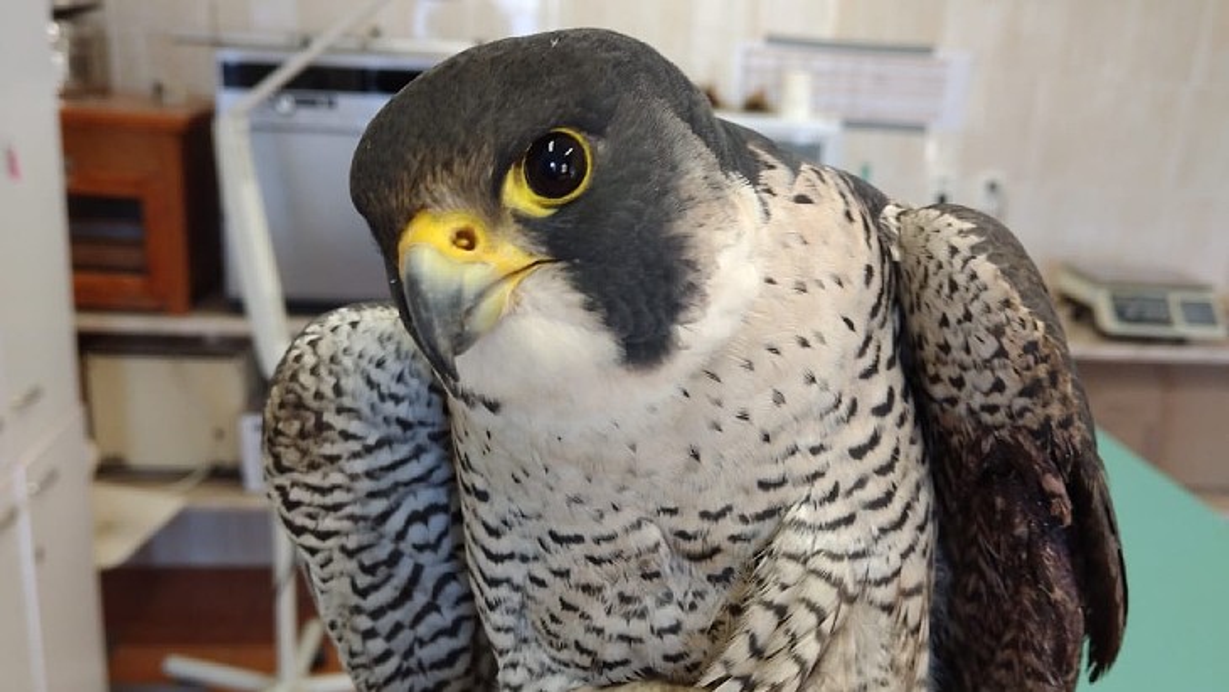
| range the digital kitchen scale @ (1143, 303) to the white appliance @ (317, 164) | 4.7 feet |
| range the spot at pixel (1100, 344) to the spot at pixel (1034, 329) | 5.4 feet |
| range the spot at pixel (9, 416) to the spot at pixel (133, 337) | 2.0 feet |
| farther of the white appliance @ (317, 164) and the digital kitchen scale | the digital kitchen scale |
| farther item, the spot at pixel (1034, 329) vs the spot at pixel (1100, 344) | the spot at pixel (1100, 344) |
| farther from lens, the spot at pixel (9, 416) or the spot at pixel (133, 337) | the spot at pixel (133, 337) |
